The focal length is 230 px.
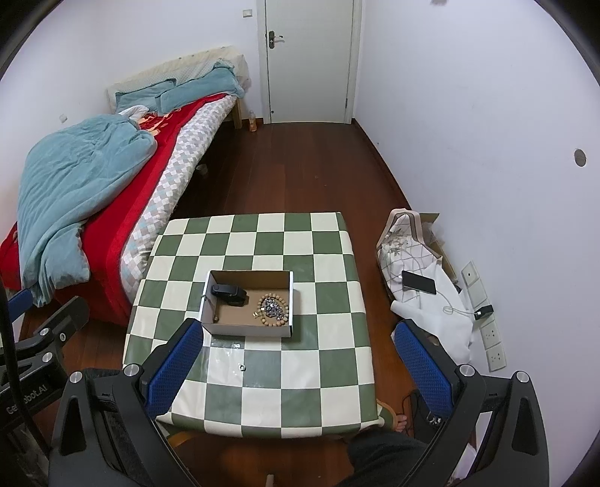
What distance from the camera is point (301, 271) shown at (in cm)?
55.7

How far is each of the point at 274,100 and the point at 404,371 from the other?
2.452m

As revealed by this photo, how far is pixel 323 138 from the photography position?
6.430ft

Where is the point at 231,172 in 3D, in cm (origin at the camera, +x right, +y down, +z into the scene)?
(-50.2, -61.8, 160.5)

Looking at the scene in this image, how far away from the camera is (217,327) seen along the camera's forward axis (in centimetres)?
41.7

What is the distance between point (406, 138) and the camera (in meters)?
1.172

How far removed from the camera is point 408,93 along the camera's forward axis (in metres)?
1.015

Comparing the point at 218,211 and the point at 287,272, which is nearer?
the point at 287,272

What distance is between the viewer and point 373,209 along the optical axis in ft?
4.483

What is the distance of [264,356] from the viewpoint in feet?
1.423

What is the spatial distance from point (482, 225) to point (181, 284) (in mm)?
1017

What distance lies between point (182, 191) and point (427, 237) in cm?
110.2

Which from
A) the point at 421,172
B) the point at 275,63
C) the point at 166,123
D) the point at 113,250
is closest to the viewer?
the point at 113,250

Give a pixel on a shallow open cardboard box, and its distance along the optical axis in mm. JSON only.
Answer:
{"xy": [247, 329], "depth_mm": 420}

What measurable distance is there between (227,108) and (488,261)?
1.849m

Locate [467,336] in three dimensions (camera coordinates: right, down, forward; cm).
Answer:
(58.8, 28.6, 61.1)

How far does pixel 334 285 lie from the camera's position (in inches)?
21.08

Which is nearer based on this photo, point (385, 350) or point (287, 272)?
point (287, 272)
